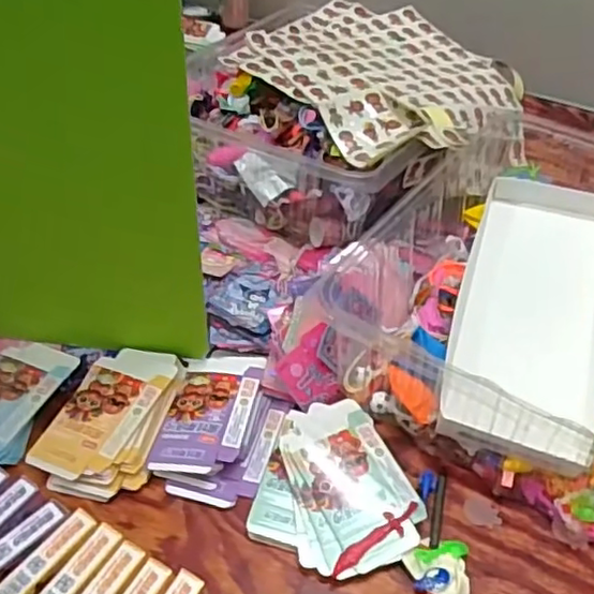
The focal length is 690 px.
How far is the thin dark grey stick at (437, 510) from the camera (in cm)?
62.0
